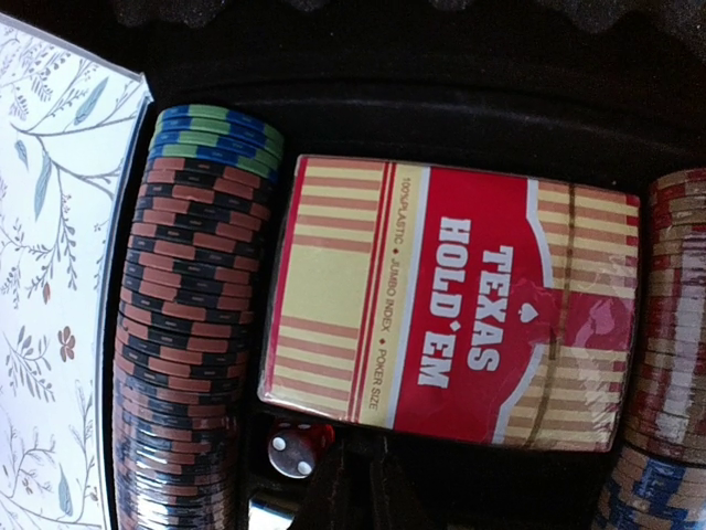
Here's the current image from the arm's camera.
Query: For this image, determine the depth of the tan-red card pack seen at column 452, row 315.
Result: 8.2 cm
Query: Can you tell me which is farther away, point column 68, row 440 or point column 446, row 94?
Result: Point column 68, row 440
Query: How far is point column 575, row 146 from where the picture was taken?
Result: 7.3 cm
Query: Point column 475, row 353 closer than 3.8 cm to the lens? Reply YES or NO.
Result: NO
